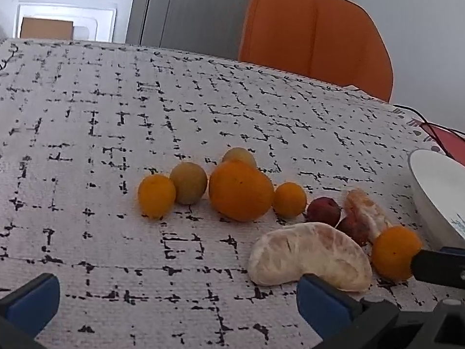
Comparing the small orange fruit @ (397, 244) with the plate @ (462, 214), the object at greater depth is the plate.
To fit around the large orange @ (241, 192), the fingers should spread 4 centimetres.
